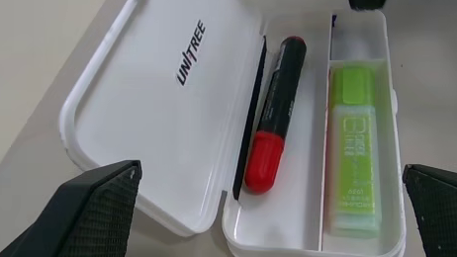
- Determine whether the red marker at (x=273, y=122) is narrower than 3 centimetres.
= Yes
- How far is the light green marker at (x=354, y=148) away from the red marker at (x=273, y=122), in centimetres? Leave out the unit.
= 4.8
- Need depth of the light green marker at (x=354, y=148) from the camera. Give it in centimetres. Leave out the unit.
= 21.5
